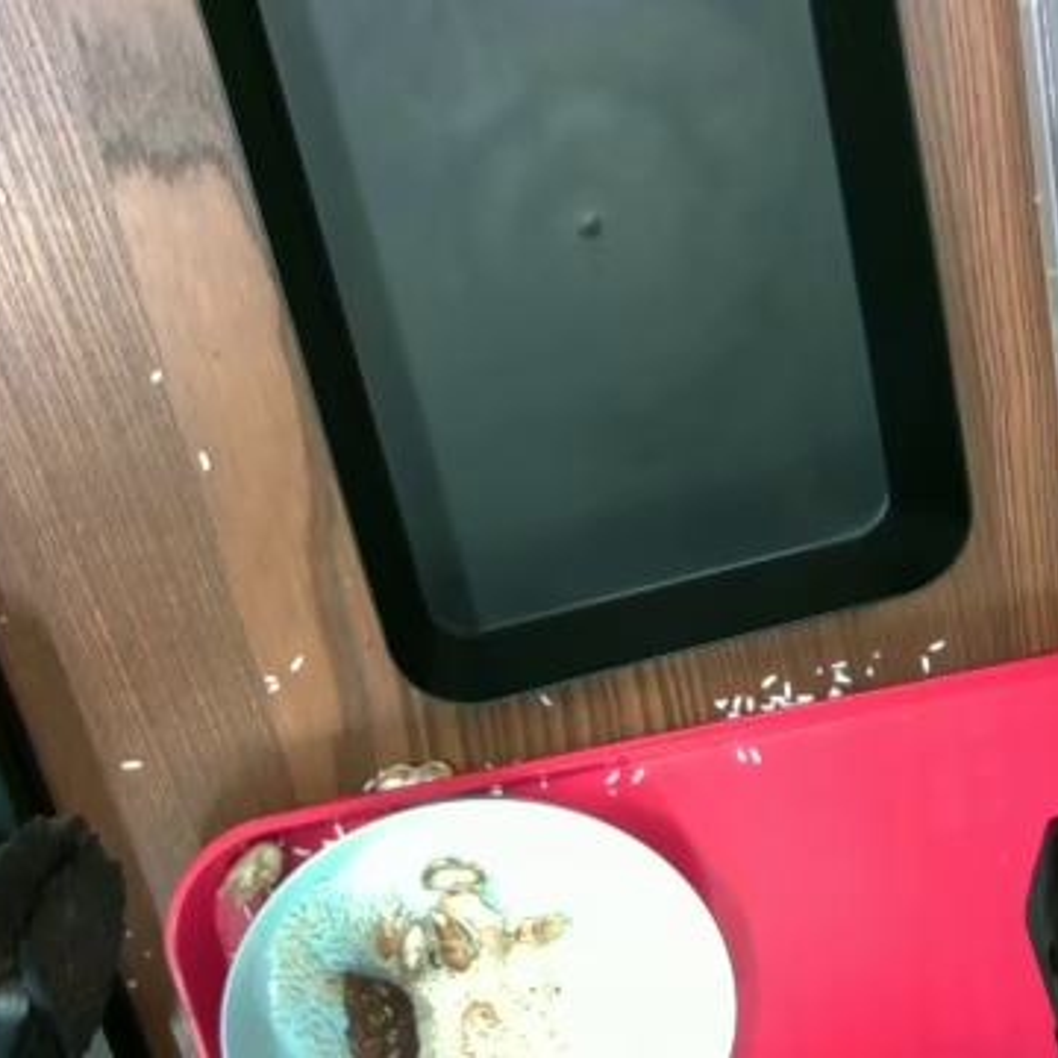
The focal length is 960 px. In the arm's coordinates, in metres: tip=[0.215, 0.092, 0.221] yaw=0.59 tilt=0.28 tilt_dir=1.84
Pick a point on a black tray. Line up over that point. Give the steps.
Black tray: at (589, 189)
Where the gripper would land: (512, 497)
Offset right in the picture ≈ 0.024 m
Offset up in the picture ≈ 0.101 m
Picture right, in the arm's axes = (cos(yaw), sin(yaw)) = (cos(0.59), sin(0.59)) = (0.831, 0.556)
Picture up, in the arm's axes = (-sin(yaw), cos(yaw)) = (-0.556, 0.831)
Move = offset right · picture right + offset up · picture up = 0.024 · (0.831, 0.556) + 0.101 · (-0.556, 0.831) = (-0.036, 0.097) m
New position = tip + move = (0.215, 0.092) + (-0.036, 0.097) = (0.179, 0.189) m
Distance to move = √((-0.036)² + 0.097²) = 0.103 m
Lined up to begin with (within 0.02 m)? 0.103 ≥ 0.02, so no
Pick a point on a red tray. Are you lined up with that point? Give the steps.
Red tray: at (844, 812)
Where the gripper would land: (512, 497)
Offset right in the picture ≈ 0.125 m
Offset up in the picture ≈ -0.121 m
Picture right, in the arm's axes = (cos(yaw), sin(yaw)) = (cos(0.59), sin(0.59)) = (0.831, 0.556)
Picture up, in the arm's axes = (-sin(yaw), cos(yaw)) = (-0.556, 0.831)
Move = offset right · picture right + offset up · picture up = 0.125 · (0.831, 0.556) + (-0.121) · (-0.556, 0.831) = (0.171, -0.031) m
New position = tip + move = (0.215, 0.092) + (0.171, -0.031) = (0.386, 0.061) m
Distance to move = √(0.171² + (-0.031)²) = 0.174 m
Lined up (within 0.02 m)? 0.174 ≥ 0.02, so no
